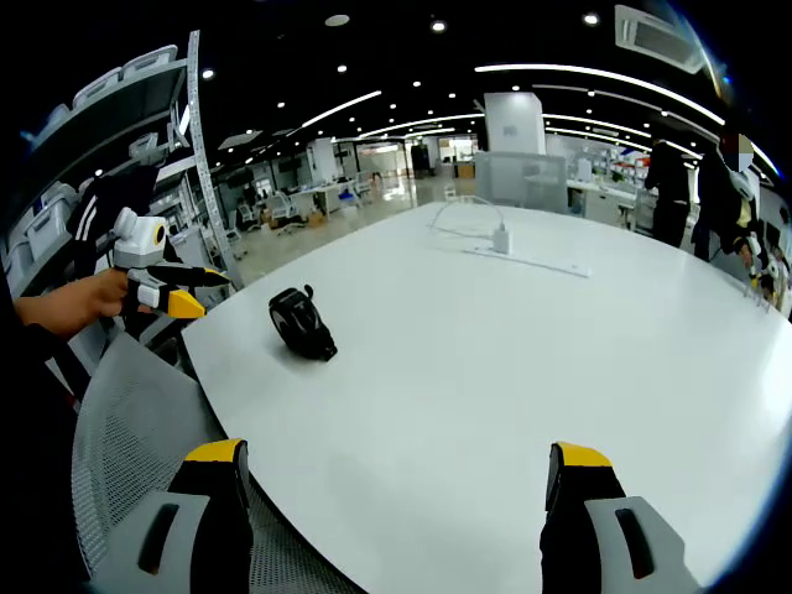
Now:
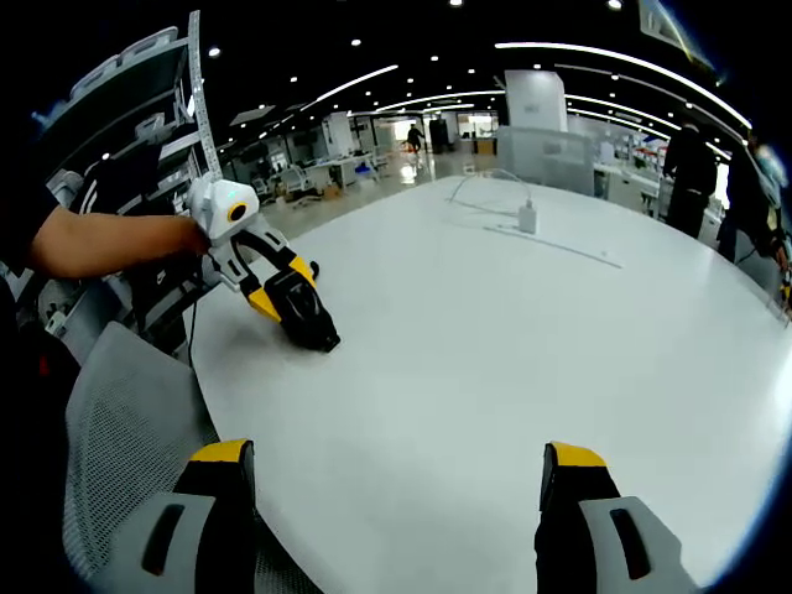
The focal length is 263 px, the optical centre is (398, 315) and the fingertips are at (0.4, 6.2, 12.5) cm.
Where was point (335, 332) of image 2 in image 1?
[333, 344]
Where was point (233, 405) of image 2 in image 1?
[241, 409]
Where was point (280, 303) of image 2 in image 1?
[285, 318]
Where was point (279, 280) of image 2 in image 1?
[283, 298]
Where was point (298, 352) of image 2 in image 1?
[299, 361]
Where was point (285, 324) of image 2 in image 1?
[285, 337]
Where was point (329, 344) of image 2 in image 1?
[328, 354]
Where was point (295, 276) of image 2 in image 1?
[297, 295]
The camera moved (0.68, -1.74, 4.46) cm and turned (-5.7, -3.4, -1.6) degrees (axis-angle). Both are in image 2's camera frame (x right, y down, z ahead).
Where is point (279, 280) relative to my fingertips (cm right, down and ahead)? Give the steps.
Match in image 1: (283, 298)
Lens distortion: small
Without the rotation = (283, 298) rotated by (5.7, 3.4, 1.6) degrees = (301, 269)
Disparity in x = 301 − 279 = 22 px
Pixels from centre = 301 − 398 = -97 px
Depth = (focal length × move right − pixels from centre × move ahead) / disparity = (263 × 0.68 − (-97) × 4.46) / 22 = (178.84 − (-432.62)) / 22 = 611.46 / 22 = 27.8 cm
Right of the camera ≈ -13.7 cm
Down from the camera ≈ -4.1 cm
From the fingertips = (right, down, depth) − fingertips = (-13.7, -4.1, 27.8) − (0.4, 6.2, 12.5) = (-14.1, -10.3, 15.3) cm
Would the fingertips close on that exact spot? no
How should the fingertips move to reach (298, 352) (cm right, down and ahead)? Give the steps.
Match in image 1: (299, 361)
Lens distortion: too large to triangulate
Depth by eye ≈ 30.0 cm
Right of the camera ≈ -12.1 cm
Down from the camera ≈ 4.4 cm
From the fingertips = (right, down, depth) − fingertips = (-12.1, 4.4, 30.0) − (0.4, 6.2, 12.5) = (-12.5, -1.8, 17.5) cm
Would the fingertips close on that exact spot? no
